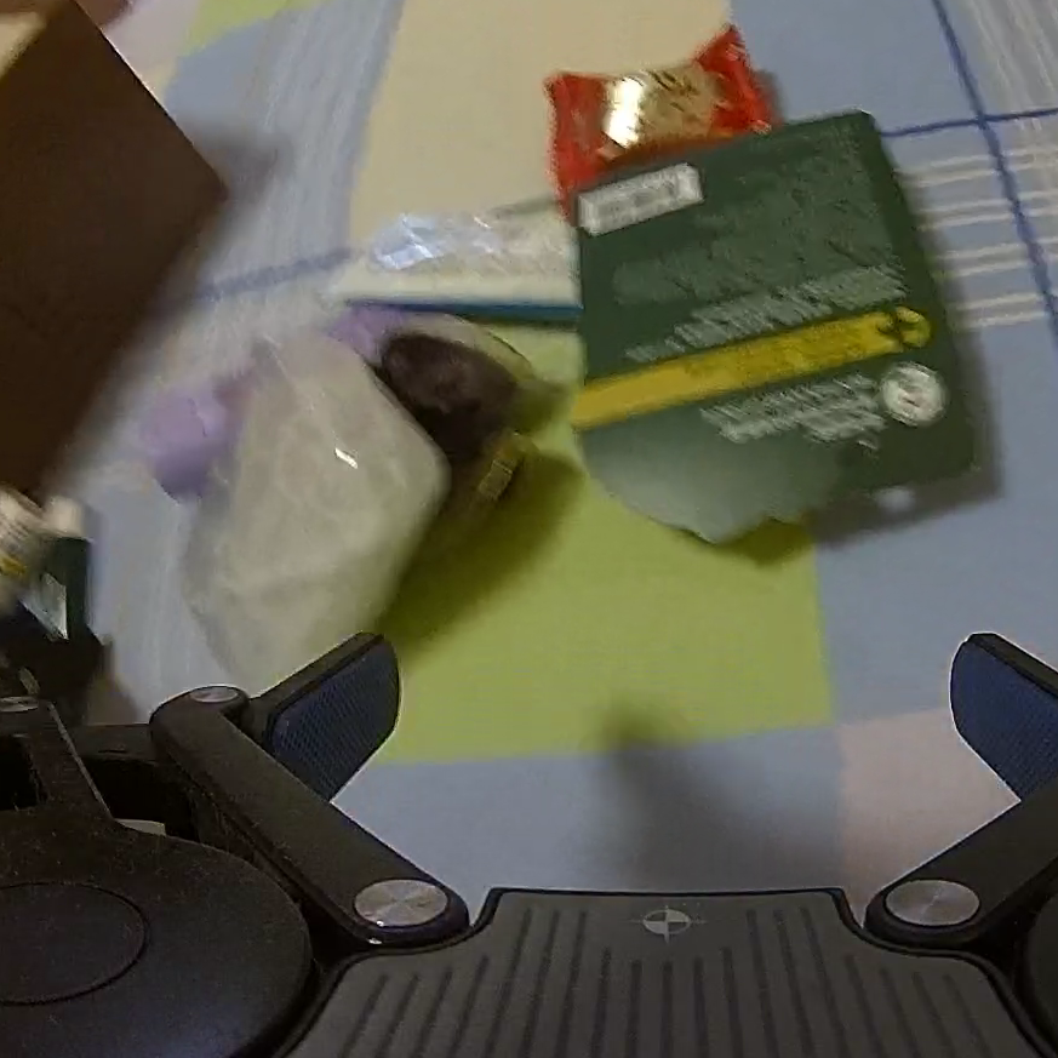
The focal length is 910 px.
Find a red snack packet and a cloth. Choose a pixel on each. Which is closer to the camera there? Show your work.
Red snack packet: at (610, 120), depth ≈ 27.4 cm
Cloth: at (630, 705), depth ≈ 21.6 cm
Compare the depths: 21.6 < 27.4
Closer to the camera: cloth
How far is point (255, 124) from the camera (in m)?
0.360
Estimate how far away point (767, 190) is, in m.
0.236
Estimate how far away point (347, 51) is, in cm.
36.5
